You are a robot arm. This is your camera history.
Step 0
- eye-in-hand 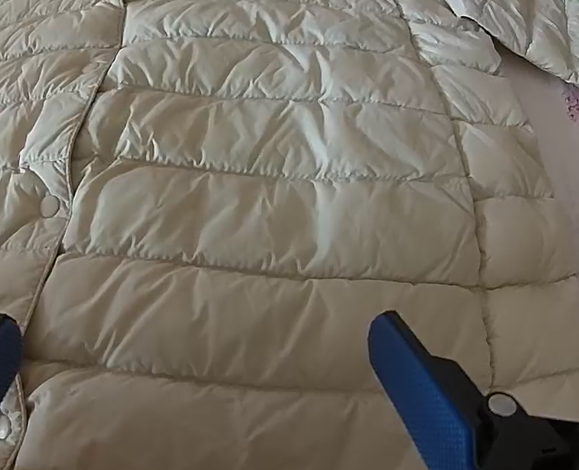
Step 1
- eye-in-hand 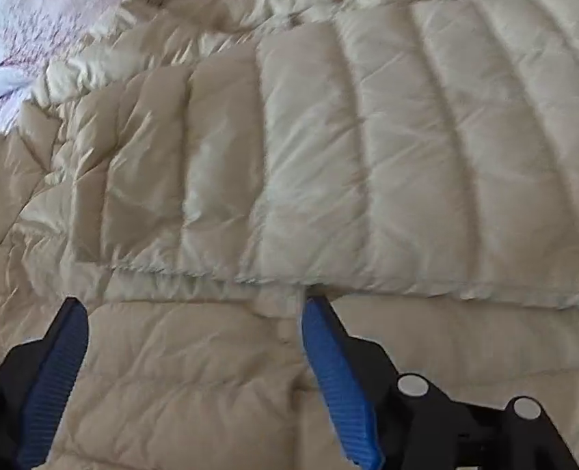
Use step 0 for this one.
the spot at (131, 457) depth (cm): 10
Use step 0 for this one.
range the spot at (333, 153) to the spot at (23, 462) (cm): 16
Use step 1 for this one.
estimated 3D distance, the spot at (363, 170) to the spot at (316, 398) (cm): 10
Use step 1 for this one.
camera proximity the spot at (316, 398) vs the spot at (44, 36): spot at (316, 398)
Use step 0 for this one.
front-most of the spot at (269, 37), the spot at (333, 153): spot at (333, 153)
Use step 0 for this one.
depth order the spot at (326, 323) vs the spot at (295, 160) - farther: spot at (295, 160)
